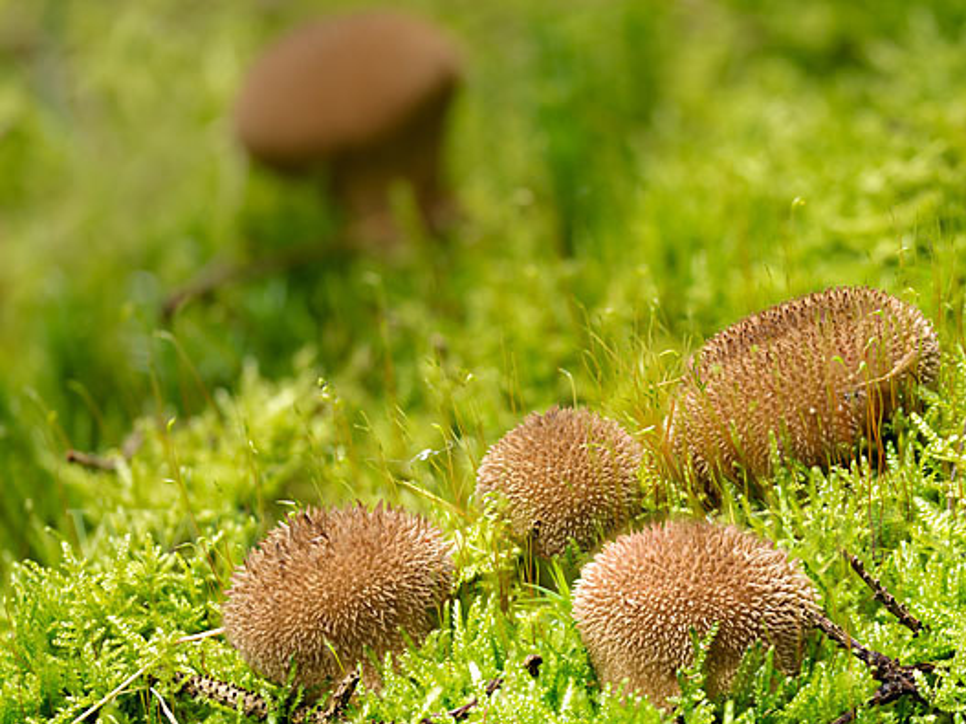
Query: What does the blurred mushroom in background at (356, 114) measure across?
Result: around 4.3cm
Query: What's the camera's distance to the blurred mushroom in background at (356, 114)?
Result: around 32.6cm
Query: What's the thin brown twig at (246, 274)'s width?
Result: around 0.4cm
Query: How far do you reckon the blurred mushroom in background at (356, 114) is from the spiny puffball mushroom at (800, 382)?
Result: around 16.1cm
